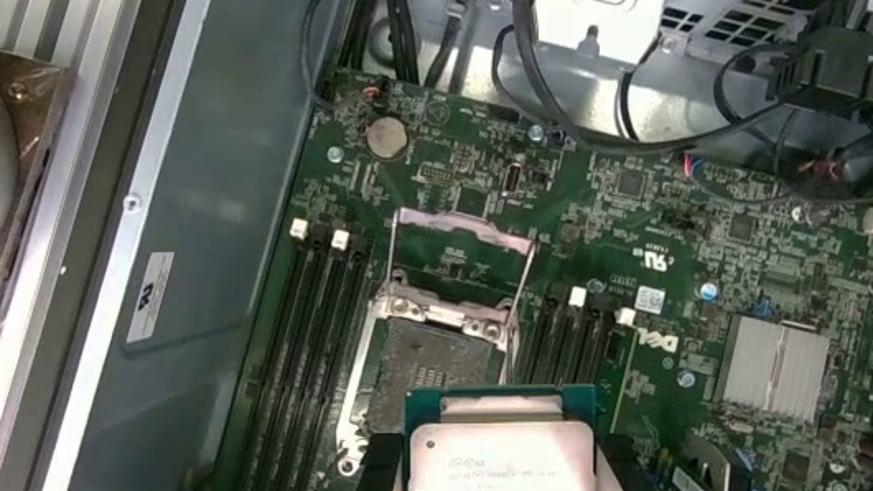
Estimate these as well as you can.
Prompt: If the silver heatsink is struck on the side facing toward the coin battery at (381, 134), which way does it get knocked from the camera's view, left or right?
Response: right

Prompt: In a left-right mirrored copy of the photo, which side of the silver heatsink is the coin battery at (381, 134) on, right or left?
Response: right

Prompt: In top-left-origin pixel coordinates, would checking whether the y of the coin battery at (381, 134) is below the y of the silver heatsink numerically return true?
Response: yes

